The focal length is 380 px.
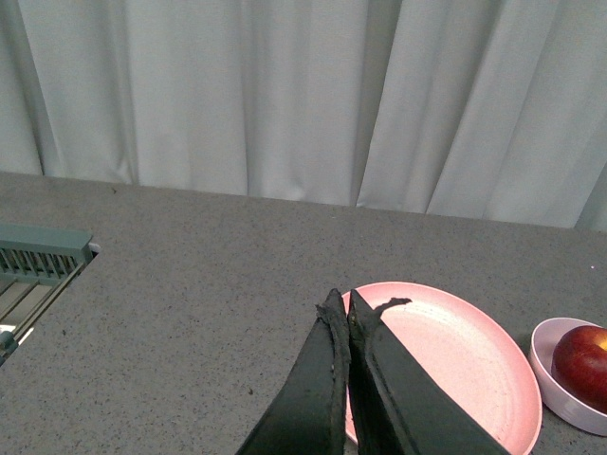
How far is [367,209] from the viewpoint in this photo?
68.7cm

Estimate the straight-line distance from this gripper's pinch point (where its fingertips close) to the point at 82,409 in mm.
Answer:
368

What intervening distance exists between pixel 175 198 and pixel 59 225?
186mm

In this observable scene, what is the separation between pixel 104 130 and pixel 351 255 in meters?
0.484

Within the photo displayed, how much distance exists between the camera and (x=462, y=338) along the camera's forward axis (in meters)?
0.438

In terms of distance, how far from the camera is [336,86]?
573mm

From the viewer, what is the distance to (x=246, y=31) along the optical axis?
556 millimetres

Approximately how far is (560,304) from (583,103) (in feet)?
0.991

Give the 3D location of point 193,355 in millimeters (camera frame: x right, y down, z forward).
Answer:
(-118, 133, 410)

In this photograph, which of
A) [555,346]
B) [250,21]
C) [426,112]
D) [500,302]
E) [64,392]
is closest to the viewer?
[64,392]

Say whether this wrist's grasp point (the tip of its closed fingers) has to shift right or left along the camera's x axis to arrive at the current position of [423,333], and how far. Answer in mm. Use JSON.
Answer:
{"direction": "right", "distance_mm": 132}

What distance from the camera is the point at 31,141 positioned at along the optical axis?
700 mm

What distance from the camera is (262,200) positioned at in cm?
68.8

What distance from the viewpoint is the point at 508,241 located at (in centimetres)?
63.1

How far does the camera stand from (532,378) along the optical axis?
1.224ft

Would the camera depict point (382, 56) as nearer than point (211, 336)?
No

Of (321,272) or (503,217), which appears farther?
(503,217)

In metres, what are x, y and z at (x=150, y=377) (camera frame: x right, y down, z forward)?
(-0.157, 0.149, 0.387)

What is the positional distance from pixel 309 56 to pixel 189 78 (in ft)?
0.630

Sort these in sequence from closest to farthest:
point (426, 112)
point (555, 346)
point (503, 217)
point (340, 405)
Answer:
point (340, 405), point (555, 346), point (426, 112), point (503, 217)

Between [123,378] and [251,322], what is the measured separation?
0.146 meters

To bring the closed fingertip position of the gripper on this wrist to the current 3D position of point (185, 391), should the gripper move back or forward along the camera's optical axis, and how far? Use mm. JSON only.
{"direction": "forward", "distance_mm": 273}

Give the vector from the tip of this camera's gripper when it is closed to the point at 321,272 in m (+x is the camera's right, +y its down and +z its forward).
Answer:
(0.015, 0.037, 0.434)

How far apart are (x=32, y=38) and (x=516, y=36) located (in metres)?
0.704

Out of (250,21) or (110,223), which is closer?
(250,21)

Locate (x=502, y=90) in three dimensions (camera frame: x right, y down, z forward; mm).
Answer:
(290, -208, 546)

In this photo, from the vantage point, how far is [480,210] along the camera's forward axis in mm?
673
